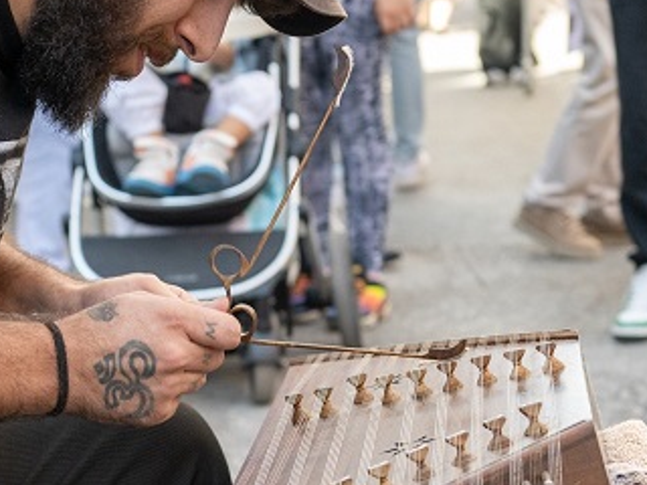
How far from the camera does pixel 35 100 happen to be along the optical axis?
2.05 meters

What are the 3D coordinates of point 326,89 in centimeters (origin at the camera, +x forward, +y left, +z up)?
(561, -1, 46)

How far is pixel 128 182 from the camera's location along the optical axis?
16.0 ft

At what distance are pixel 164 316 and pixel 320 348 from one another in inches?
9.4

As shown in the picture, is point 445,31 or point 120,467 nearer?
point 120,467

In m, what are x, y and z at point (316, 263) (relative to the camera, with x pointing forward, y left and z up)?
(5.13, 0.02, -0.06)

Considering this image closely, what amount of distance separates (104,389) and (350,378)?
0.44 m

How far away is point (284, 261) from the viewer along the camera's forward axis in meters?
4.64

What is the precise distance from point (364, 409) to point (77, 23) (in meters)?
0.57

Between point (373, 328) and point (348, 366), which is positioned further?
point (373, 328)

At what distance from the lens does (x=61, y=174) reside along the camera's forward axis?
5152mm

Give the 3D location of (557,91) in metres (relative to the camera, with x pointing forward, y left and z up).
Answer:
(10.98, -1.36, 0.88)

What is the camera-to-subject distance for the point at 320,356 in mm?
2502

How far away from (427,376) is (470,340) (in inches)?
3.7

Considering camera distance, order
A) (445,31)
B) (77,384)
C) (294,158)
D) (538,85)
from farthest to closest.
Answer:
(445,31)
(538,85)
(294,158)
(77,384)

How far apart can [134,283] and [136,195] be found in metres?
2.60

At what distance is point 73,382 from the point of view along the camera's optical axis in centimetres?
192

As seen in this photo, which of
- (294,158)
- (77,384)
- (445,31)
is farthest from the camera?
(445,31)

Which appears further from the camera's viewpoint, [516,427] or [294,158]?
[294,158]

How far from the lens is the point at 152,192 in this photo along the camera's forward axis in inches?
190

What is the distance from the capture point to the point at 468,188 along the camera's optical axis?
791 cm

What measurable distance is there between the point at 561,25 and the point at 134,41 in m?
13.1

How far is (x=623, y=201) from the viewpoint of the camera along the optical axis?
17.6ft
